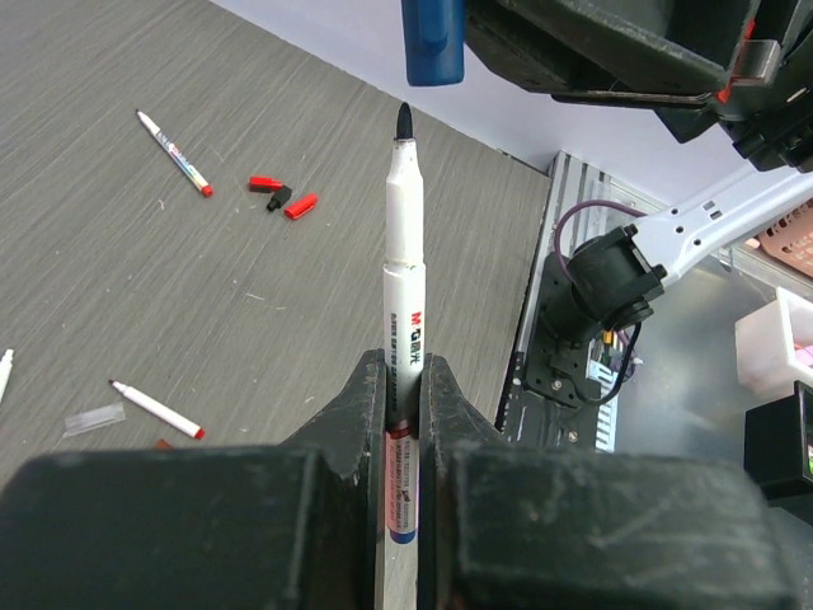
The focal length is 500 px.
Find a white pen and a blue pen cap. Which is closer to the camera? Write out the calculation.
White pen: at (161, 412), depth: about 39.8 cm
Blue pen cap: at (433, 22), depth: about 8.5 cm
Compare the depths: 8.5 < 39.8
Closer to the camera: blue pen cap
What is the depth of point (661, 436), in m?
0.556
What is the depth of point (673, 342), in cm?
63.5
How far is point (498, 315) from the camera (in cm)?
56.7
